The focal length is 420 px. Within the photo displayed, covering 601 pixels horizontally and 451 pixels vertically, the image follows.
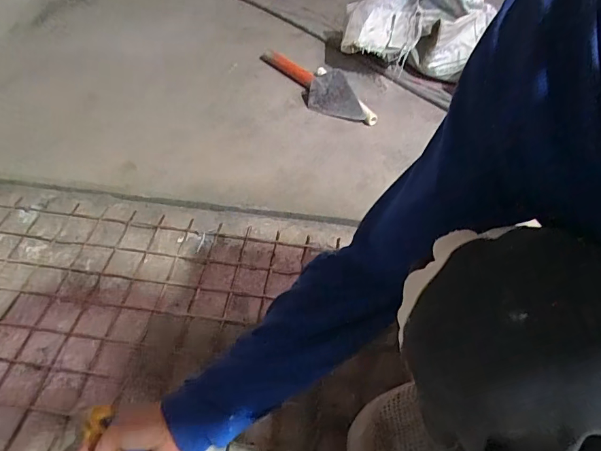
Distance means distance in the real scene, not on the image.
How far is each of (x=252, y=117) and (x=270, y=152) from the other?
3.94 inches

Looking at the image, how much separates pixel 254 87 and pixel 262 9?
18.13 inches

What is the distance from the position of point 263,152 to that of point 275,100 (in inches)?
7.90

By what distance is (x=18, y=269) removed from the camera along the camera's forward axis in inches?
27.75

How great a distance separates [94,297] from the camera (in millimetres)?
677

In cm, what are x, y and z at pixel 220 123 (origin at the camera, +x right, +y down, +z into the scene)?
(-18.1, -23.1, 96.3)

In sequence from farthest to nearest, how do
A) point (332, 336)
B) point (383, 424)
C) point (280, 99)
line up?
point (280, 99) > point (383, 424) > point (332, 336)

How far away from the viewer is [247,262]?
2.413 feet

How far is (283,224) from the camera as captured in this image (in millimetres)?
788

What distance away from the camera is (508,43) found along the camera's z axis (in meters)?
0.235

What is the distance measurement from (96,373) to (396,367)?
1.377 feet

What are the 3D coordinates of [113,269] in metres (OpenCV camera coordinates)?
(-0.312, 0.074, 0.709)

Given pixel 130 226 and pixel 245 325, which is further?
pixel 130 226

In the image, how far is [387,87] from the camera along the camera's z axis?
3.567 feet

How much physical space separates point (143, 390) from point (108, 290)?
0.188 metres

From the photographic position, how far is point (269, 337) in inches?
15.78

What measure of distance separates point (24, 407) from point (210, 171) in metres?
0.473

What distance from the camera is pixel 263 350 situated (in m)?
0.399

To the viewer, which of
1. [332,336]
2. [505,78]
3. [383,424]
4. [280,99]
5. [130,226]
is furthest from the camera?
[280,99]

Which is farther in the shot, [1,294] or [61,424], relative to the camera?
[1,294]

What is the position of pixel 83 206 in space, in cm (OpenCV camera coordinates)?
(-40.9, -3.5, 80.1)

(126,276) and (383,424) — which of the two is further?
(126,276)

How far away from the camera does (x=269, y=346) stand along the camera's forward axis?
39.8 centimetres
